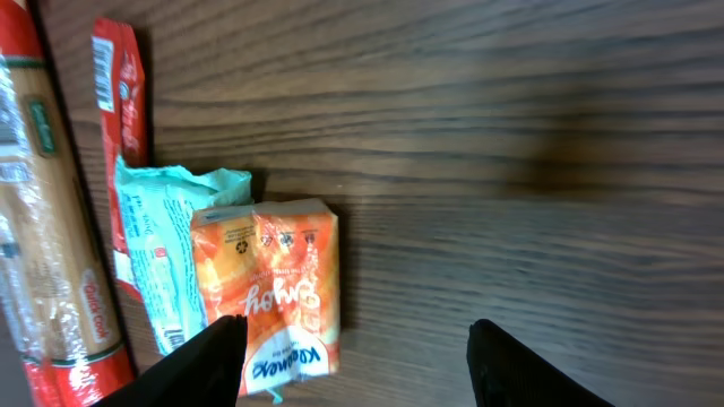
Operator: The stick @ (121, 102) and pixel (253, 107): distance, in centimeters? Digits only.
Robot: 7.2
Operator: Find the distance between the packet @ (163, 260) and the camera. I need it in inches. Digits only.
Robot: 6.9
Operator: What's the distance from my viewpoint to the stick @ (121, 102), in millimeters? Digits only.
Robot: 175
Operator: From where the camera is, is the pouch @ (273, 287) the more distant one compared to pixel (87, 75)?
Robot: No.
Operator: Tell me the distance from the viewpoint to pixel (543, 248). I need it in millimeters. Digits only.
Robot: 127
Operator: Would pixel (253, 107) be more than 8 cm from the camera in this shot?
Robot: Yes.
